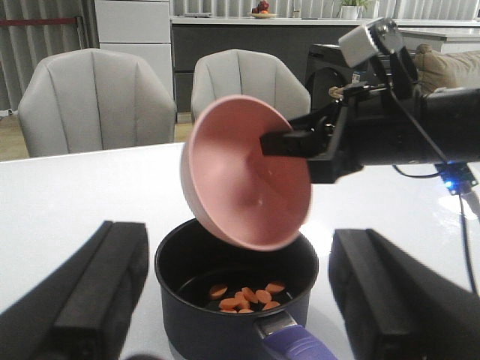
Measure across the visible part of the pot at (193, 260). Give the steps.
True size: about 13.8 cm
Edges: (160, 289), (310, 289)
Size in pixels = 310 - 160 = 150 px
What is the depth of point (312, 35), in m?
3.076
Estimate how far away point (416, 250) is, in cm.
53.8
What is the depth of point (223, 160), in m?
0.346
